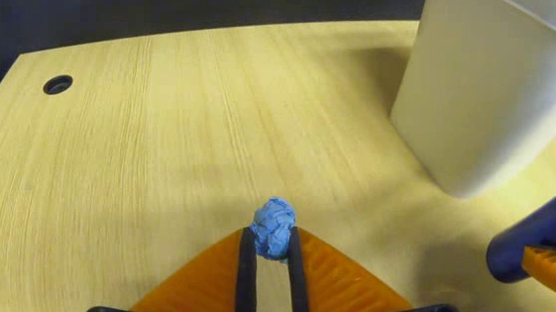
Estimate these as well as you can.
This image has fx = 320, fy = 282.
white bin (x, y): [499, 83]
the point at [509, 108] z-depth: 25.1 cm
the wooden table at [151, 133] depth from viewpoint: 41.5 cm
